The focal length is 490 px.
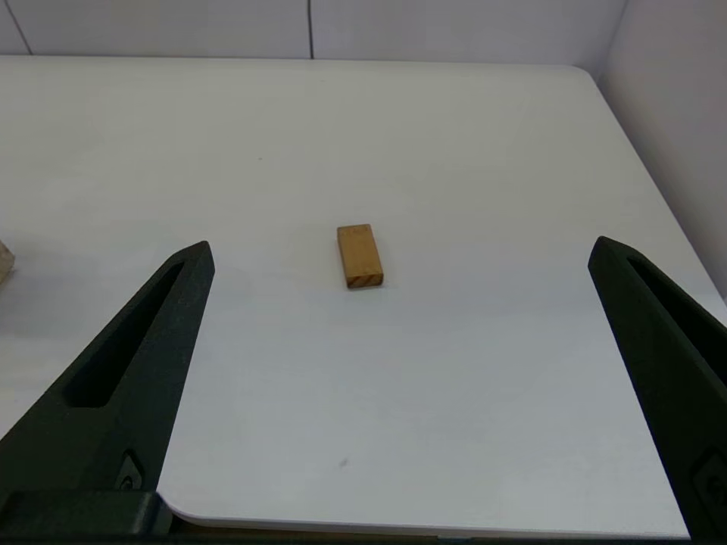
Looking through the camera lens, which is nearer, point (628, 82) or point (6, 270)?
point (6, 270)

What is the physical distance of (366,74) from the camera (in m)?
0.67

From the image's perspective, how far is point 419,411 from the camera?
1.054 feet

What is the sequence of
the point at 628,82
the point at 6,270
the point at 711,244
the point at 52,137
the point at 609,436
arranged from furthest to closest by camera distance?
the point at 628,82 > the point at 52,137 > the point at 711,244 > the point at 6,270 > the point at 609,436

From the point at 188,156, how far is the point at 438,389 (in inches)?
14.43

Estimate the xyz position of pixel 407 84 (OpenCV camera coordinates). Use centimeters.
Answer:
(5.8, -24.8, 64.6)

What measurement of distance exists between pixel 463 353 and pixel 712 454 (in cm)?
27.8

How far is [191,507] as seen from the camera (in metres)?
0.28

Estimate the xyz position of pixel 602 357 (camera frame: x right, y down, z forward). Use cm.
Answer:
(17.2, 6.2, 35.5)

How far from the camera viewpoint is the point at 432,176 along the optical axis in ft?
1.66

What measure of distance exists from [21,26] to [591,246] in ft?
2.49

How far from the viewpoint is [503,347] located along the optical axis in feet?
1.18

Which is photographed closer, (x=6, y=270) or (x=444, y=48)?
(x=6, y=270)

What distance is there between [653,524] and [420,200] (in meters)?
0.31

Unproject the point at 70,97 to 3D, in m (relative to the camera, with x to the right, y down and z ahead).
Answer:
(-0.369, -0.221, 0.605)

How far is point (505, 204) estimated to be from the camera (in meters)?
0.47

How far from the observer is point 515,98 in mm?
626

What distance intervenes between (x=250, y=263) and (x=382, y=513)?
0.735 ft

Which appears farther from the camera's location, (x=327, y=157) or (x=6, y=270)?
(x=327, y=157)

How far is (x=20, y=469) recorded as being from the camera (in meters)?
0.06

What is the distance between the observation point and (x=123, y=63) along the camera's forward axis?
0.67 m

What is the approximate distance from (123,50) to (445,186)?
503 mm

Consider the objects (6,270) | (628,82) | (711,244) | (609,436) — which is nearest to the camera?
(609,436)
